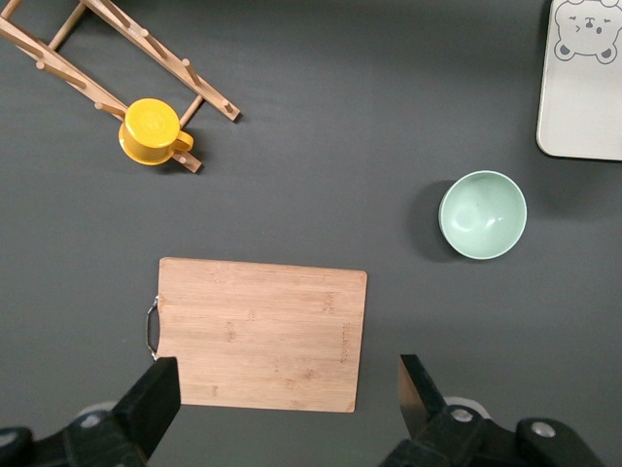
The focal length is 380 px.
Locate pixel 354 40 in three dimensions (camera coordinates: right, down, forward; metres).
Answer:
(0.064, -0.312, 0.594)

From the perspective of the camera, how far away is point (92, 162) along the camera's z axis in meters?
0.590

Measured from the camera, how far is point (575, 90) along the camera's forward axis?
2.010 ft

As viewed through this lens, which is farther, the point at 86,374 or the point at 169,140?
the point at 86,374

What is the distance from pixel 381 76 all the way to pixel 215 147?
0.288 m

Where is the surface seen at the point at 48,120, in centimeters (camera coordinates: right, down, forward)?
(-41.4, -18.3, 58.1)

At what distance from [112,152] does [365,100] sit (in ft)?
1.346

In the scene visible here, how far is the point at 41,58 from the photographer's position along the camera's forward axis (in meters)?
0.496

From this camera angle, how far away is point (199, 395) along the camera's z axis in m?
0.618

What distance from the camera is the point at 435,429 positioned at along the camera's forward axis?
100 mm

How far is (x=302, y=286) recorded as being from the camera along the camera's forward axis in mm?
609

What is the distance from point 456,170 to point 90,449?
2.039ft

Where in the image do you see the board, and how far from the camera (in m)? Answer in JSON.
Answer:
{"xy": [261, 333], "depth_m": 0.613}

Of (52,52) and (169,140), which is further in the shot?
(52,52)

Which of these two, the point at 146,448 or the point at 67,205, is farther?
the point at 67,205

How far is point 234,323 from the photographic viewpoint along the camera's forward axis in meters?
0.610

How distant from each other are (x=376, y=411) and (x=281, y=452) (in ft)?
0.585

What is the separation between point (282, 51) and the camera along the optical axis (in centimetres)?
59.0
